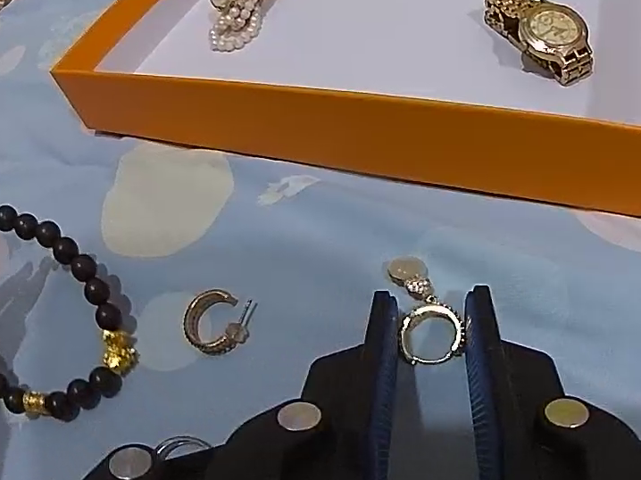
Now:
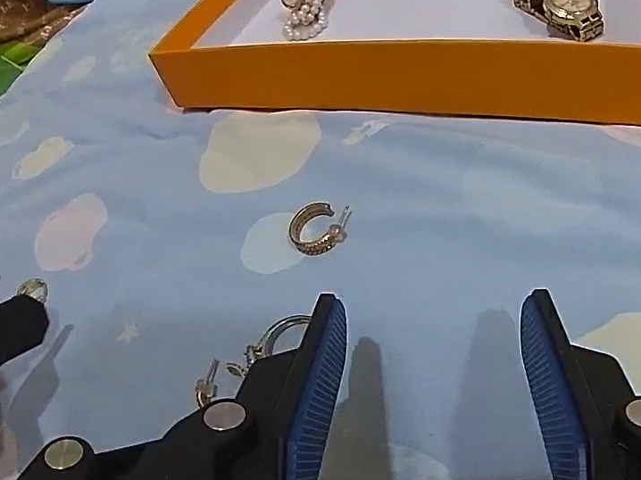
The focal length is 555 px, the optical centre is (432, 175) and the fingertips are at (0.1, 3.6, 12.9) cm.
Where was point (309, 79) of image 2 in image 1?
[222, 120]
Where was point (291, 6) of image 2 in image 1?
[220, 8]
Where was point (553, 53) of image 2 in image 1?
[522, 126]
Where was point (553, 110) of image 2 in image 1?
[518, 186]
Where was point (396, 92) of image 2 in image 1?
[326, 145]
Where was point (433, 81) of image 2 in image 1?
[370, 139]
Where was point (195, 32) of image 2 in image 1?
[104, 45]
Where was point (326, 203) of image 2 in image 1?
[226, 291]
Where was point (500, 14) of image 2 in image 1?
[468, 32]
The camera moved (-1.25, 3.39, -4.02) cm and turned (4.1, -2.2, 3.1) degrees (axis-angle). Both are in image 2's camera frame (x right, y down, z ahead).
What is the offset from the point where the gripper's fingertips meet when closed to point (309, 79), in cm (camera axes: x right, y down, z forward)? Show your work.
In image 1: (222, 120)
Lens distortion: small
Corrected for the turn = (222, 120) rotated by (-4.1, 2.2, -3.1) degrees = (245, 171)
Disparity in y = 171 - 79 = 92 px
Pixels from centre = 171 - 175 = -4 px
Depth = (focal length * move down - pixels from centre * move ahead) / disparity = (555 * 3.39 - (-4) * (-4.02)) / 92 = (1881.45 - 16.08) / 92 = 1865.37 / 92 = 20.3 cm
Right of the camera ≈ -4.6 cm
Down from the camera ≈ -3.6 cm
Offset = (right, down, depth) - fingertips = (-4.6, -3.6, 20.3) - (0.1, 3.6, 12.9) = (-4.7, -7.2, 7.4) cm
If I closed now, would that point be between the fingertips? no
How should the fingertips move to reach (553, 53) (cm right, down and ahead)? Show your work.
In image 1: (522, 126)
Lens distortion: small
Corrected for the turn = (522, 126) rotated by (-4.1, 2.2, -3.1) degrees = (542, 160)
Disparity in y = 160 - 53 = 107 px
Pixels from centre = 160 - 175 = -15 px
Depth = (focal length * move down - pixels from centre * move ahead) / disparity = (555 * 3.39 - (-15) * (-4.02)) / 107 = (1881.45 - 60.3) / 107 = 1821.15 / 107 = 17.0 cm
Right of the camera ≈ 3.8 cm
Down from the camera ≈ -3.9 cm
Offset = (right, down, depth) - fingertips = (3.8, -3.9, 17.0) - (0.1, 3.6, 12.9) = (3.7, -7.5, 4.1) cm
If I closed now, would that point be between the fingertips? no
